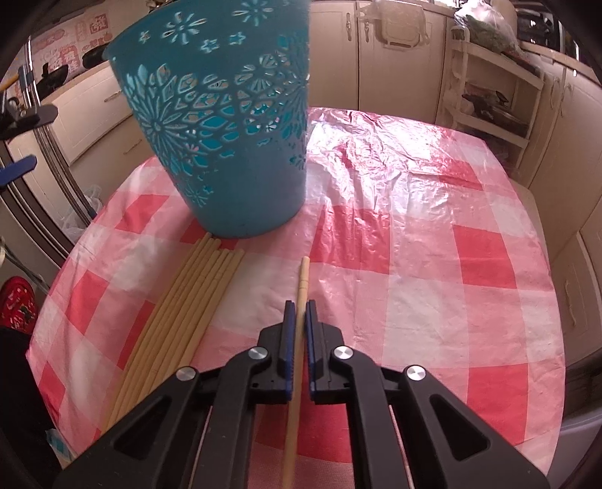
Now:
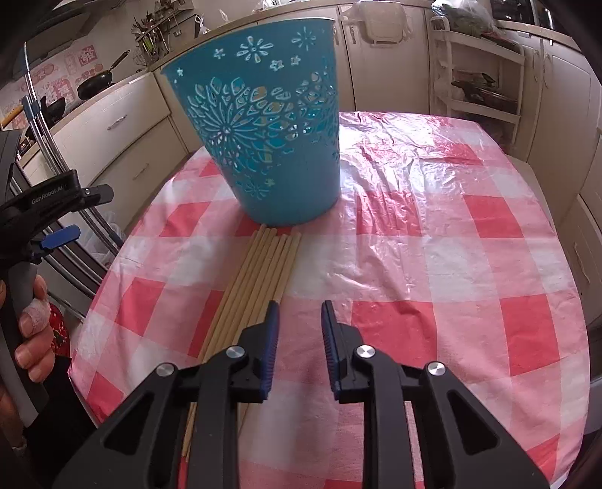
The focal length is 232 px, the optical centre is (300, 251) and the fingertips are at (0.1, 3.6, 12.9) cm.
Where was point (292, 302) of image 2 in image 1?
[216, 333]
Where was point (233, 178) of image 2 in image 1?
[174, 179]
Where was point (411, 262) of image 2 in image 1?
[366, 308]
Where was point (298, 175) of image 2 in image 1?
[241, 182]
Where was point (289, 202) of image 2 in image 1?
[233, 213]
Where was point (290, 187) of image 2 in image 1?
[233, 196]
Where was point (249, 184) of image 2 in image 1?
[188, 188]
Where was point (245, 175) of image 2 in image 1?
[182, 179]
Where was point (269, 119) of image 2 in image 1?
[200, 115]
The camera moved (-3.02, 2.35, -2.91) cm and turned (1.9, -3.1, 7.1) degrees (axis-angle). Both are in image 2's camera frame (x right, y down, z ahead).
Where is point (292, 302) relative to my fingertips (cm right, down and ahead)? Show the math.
Match in image 1: (216, 333)
Lens distortion: too large to triangulate
Estimated depth ≈ 15.4 cm
Right of the camera = (x − centre x) × depth / focal length = (292 − 300) × 15.4 / 232 = -0.5 cm
Down from the camera = (y − centre y) × depth / focal length = (302 − 251) × 15.4 / 232 = 3.4 cm
Offset = (right, down, depth) − fingertips = (-0.5, 3.4, 15.4) − (0.1, 3.6, 12.9) = (-0.6, -0.2, 2.5) cm
Would closing now pinch that exact spot? no
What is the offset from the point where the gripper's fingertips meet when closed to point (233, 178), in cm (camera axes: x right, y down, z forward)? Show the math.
Match in image 1: (174, 179)
Lens distortion: too large to triangulate
Estimated depth ≈ 16.7 cm
Right of the camera ≈ -5.2 cm
Down from the camera ≈ -5.7 cm
Offset = (right, down, depth) − fingertips = (-5.2, -5.7, 16.7) − (0.1, 3.6, 12.9) = (-5.3, -9.3, 3.8) cm
Would closing now pinch that exact spot? no
